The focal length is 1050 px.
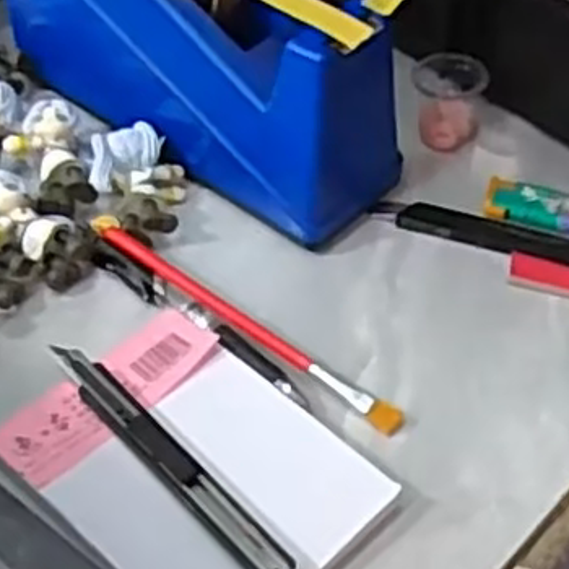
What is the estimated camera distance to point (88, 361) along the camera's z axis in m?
0.43

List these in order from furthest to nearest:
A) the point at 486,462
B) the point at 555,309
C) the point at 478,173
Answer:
the point at 478,173 > the point at 555,309 > the point at 486,462

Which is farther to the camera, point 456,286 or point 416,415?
point 456,286

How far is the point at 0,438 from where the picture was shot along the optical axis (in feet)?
1.34

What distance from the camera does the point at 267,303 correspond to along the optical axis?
1.534ft

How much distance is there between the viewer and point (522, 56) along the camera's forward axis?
561 mm

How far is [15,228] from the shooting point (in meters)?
0.47

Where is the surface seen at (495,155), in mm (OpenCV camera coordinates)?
(109, -66, 548)

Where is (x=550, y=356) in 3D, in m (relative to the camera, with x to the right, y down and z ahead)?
(0.116, 0.032, 0.453)

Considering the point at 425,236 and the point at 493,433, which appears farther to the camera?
the point at 425,236

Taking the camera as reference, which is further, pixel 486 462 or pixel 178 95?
pixel 178 95

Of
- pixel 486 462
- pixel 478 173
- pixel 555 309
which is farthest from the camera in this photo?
pixel 478 173

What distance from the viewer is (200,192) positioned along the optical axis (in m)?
0.52

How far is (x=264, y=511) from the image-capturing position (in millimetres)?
382

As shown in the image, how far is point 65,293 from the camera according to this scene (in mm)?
478

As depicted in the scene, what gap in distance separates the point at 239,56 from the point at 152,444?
7.06 inches

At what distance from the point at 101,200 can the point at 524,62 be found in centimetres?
23.2

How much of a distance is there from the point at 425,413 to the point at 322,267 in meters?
0.09

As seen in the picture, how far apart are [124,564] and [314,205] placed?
0.18 meters

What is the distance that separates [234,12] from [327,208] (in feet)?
0.33

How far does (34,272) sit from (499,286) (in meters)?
0.21

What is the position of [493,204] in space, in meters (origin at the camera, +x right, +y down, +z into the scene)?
(0.101, -0.039, 0.509)

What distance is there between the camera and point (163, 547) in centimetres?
37.1
